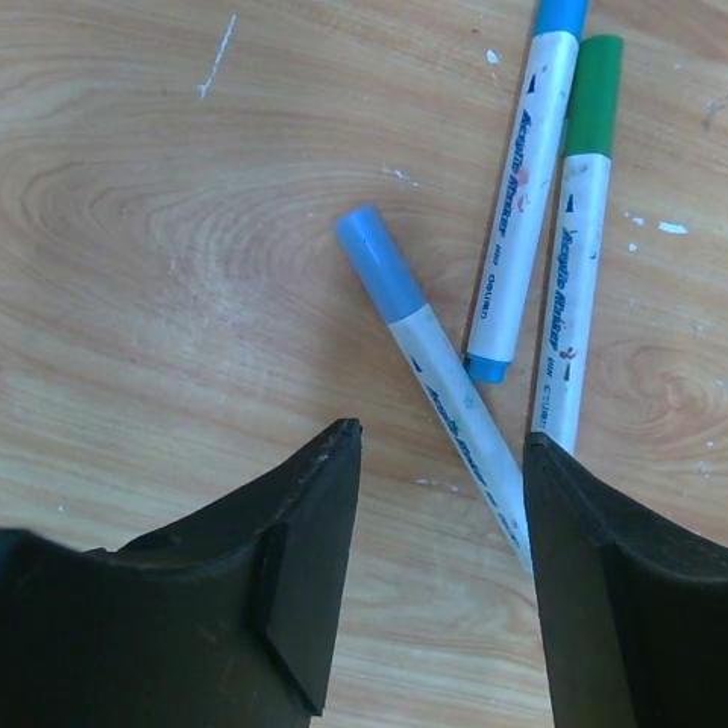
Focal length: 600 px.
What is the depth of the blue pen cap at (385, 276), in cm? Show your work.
Real span ≈ 3.0 cm
Opposite edges: (351, 213), (407, 316)
Span in the image = √((407 - 351)² + (316 - 213)²) = 117 px
Distance from the camera = focal length · real span / span in the image = 600 · 3.0 / 117 = 15.4 cm
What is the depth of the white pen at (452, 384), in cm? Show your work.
Real span ≈ 1.2 cm
Opposite edges: (428, 398), (468, 376)
Span in the image = √((468 - 428)² + (398 - 376)²) = 46 px
Distance from the camera = focal length · real span / span in the image = 600 · 1.2 / 46 = 15.7 cm
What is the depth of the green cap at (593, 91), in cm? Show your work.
Real span ≈ 3.0 cm
Opposite edges: (587, 153), (600, 35)
Span in the image = √((600 - 587)² + (153 - 35)²) = 119 px
Distance from the camera = focal length · real span / span in the image = 600 · 3.0 / 119 = 15.1 cm
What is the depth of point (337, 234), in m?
0.16
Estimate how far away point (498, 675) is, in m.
0.19
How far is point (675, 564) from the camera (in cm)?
6.9
